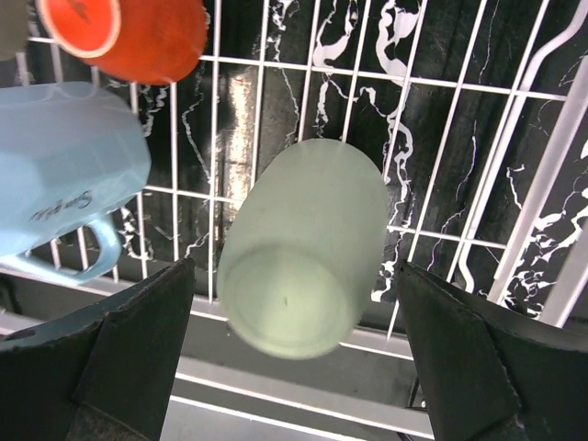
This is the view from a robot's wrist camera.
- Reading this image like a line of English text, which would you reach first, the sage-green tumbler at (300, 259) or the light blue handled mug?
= the light blue handled mug
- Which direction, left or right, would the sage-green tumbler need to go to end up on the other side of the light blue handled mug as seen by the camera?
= left
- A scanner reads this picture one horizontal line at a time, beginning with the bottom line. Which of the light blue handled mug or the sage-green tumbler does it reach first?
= the sage-green tumbler
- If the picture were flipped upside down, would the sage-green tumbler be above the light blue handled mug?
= yes
